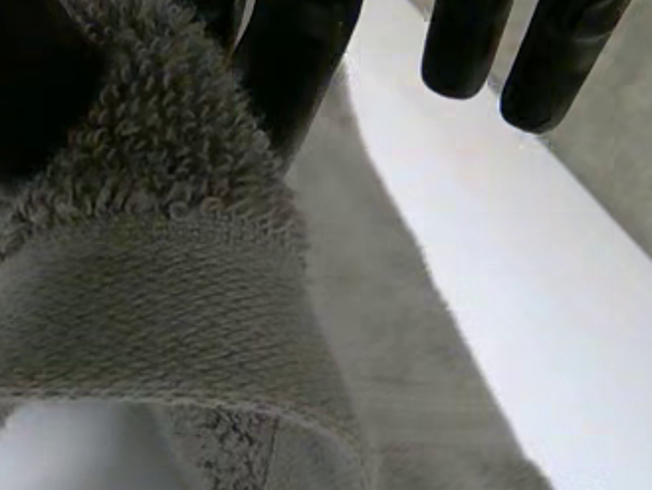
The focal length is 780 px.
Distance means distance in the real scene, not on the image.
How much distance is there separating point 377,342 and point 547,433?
9.7 centimetres

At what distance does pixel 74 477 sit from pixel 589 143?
54.7 centimetres

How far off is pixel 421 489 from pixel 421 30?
0.521m

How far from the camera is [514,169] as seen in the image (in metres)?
0.599

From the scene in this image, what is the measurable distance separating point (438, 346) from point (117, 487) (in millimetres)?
191

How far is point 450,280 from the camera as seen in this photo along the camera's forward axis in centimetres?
42.4

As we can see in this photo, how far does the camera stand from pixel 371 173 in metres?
0.460

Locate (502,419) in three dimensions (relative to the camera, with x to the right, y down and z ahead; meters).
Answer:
(0.078, 0.078, 0.357)

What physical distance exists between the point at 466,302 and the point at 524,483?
0.111 metres

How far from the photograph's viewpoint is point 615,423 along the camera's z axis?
1.359 feet

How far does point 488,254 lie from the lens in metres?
0.473

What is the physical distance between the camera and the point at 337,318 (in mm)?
341

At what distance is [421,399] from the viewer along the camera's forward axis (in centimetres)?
33.3

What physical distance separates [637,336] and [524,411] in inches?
6.50

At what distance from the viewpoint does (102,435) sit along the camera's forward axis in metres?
0.225

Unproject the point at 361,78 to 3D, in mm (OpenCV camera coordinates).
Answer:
(23, -115, 561)

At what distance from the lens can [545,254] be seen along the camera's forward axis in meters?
0.519

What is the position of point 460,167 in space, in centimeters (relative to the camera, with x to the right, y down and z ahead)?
(8.8, -5.1, 54.3)
